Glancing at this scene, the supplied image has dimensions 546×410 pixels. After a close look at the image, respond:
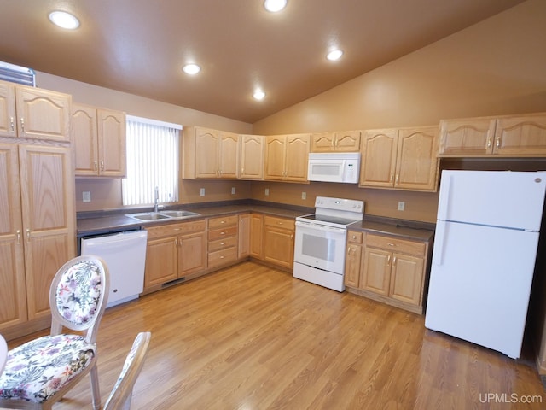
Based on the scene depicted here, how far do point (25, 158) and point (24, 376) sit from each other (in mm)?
1628

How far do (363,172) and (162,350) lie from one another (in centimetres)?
291

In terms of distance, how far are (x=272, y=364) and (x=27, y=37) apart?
3257 mm

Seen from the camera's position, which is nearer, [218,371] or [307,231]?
[218,371]

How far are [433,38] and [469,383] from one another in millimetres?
3357

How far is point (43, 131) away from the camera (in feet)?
7.14

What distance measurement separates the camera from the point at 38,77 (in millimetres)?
2596

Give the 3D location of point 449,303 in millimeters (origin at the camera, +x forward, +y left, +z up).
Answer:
(2555, -1680, -940)

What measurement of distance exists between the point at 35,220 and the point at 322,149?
10.6 ft

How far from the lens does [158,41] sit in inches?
94.4

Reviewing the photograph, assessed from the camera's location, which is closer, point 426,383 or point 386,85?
point 426,383

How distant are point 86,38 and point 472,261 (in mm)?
3853

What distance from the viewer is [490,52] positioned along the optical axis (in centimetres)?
278

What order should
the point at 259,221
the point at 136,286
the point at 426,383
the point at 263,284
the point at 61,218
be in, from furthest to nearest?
the point at 259,221 → the point at 263,284 → the point at 136,286 → the point at 61,218 → the point at 426,383

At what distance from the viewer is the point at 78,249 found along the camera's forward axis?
2.51m

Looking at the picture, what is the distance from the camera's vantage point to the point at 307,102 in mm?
4199

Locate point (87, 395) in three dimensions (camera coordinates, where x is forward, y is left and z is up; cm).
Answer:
(175, 121, -124)

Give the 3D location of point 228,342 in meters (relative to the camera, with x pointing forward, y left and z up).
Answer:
(2.36, 0.39, -1.21)

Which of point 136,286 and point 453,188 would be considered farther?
point 136,286

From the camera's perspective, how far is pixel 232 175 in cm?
429

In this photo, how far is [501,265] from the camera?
2.28 metres

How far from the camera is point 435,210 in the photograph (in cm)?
322

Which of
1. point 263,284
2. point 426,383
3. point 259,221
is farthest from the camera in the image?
point 259,221
